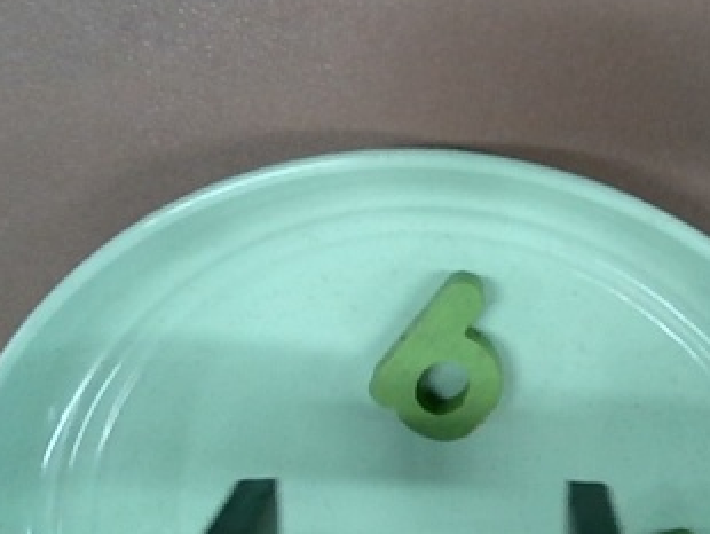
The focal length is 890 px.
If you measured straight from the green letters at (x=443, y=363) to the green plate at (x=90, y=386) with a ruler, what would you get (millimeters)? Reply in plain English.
Just about 76 mm.
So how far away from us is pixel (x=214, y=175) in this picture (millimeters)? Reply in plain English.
It's about 195 mm away.
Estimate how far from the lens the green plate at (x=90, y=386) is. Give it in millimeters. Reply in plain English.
200 mm from the camera.
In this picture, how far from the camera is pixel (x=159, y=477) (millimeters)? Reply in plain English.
The depth is 211 mm.
